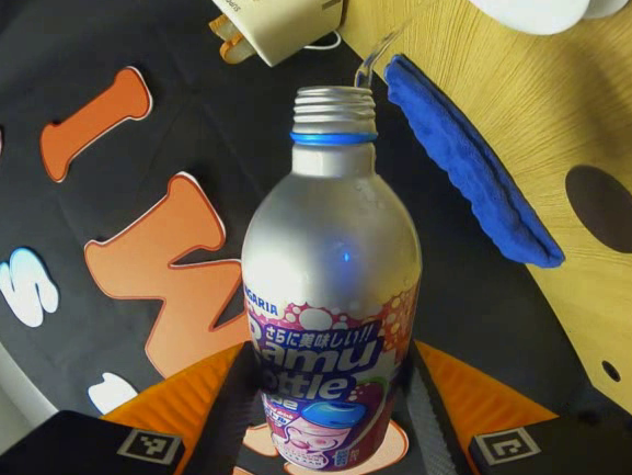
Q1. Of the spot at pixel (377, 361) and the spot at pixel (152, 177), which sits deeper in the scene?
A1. The spot at pixel (152, 177) is further.

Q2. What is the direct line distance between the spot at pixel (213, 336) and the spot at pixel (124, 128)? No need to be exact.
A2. About 49 cm, straight-line.

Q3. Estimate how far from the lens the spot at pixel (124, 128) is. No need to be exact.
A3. I'd estimate 60 cm.

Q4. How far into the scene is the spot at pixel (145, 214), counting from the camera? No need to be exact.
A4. 58 cm, roughly.

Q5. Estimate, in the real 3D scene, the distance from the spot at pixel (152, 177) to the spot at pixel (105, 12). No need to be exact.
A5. About 40 cm.

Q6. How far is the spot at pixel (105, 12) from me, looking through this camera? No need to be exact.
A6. Its depth is about 45 cm.

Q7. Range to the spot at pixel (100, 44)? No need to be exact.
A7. It's about 49 cm away.

